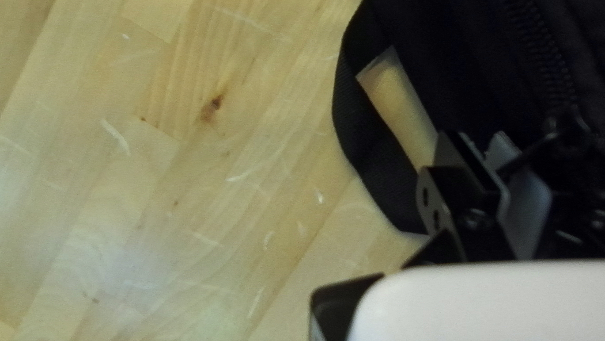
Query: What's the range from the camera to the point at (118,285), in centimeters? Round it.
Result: 25 cm or so.
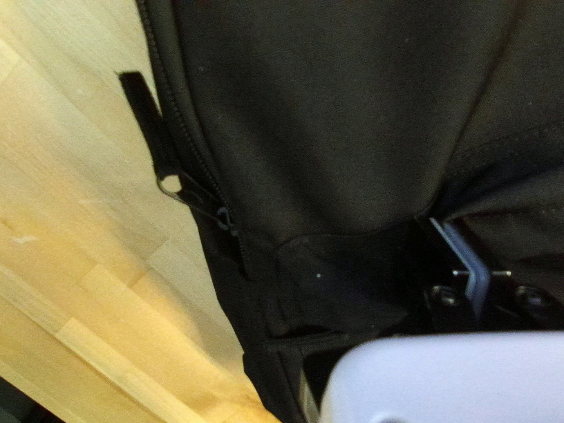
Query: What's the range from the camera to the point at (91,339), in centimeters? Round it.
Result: 35 cm or so.
